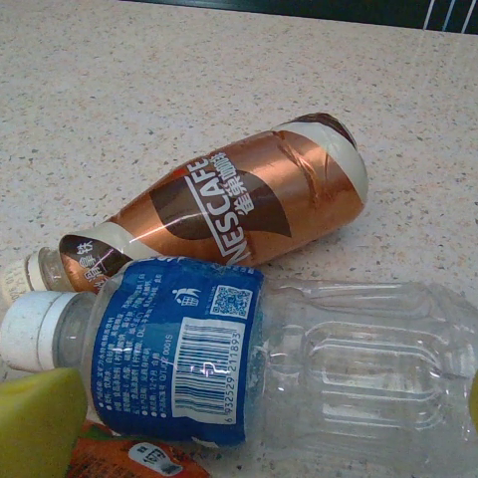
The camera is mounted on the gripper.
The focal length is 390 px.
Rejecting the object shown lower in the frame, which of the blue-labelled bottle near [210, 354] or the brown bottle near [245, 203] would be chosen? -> the brown bottle
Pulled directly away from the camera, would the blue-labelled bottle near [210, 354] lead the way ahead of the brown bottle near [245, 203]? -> no
